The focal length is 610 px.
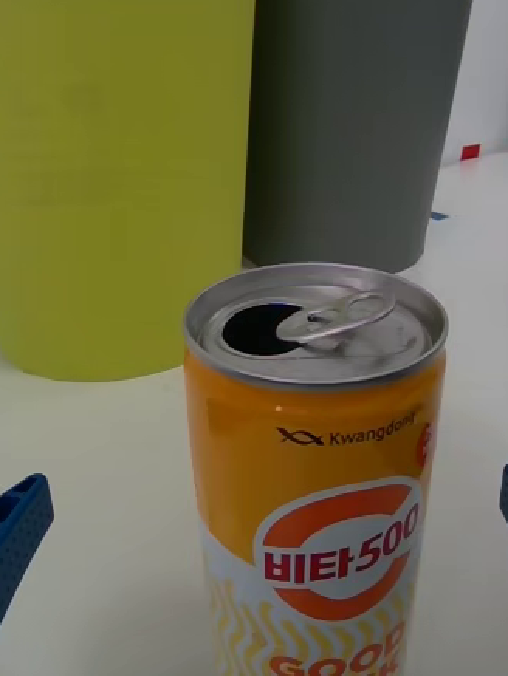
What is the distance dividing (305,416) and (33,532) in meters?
0.072

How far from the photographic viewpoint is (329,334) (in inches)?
4.65

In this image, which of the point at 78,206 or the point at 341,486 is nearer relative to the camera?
the point at 341,486

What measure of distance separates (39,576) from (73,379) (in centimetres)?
13.8

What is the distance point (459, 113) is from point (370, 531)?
72.2 cm

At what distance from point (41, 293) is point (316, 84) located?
0.215m

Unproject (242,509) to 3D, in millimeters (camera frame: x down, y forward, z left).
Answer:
(33, 118, 2)

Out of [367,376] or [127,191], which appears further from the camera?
[127,191]

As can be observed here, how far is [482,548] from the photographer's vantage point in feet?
0.752

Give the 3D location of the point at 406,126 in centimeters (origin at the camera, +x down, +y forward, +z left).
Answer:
(-14.5, 40.6, -10.4)

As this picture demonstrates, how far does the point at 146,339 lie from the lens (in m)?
0.345

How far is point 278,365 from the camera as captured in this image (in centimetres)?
10.8

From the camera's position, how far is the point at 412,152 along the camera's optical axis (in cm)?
42.1

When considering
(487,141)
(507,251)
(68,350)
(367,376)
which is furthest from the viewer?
(487,141)

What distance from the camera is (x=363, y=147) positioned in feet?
1.334

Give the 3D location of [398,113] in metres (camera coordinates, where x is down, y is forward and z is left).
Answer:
(-0.151, 0.399, -0.097)

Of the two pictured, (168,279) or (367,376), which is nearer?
(367,376)

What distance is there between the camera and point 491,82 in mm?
736

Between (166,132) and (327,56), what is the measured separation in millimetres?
144

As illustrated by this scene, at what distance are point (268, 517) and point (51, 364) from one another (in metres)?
0.264

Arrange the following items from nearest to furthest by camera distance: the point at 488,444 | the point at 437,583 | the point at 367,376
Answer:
the point at 367,376, the point at 437,583, the point at 488,444

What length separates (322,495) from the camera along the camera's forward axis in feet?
0.361

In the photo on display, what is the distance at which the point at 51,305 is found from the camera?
32.7 cm
